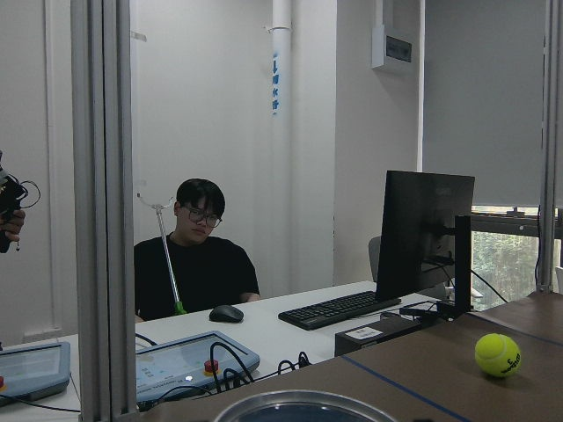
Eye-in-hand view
please estimate depth for the surface at x=187, y=349
Tell me briefly. Close to 95 cm.
please estimate depth for the surface at x=278, y=76
Tell me briefly. Close to 259 cm.
please estimate depth for the surface at x=395, y=311
Tell me briefly. Close to 130 cm.
please estimate depth for the surface at x=238, y=31
Tell me briefly. Close to 275 cm.
please estimate depth for the surface at x=270, y=57
Tell me briefly. Close to 289 cm.
please estimate depth for the surface at x=330, y=39
Tell me briefly. Close to 242 cm.
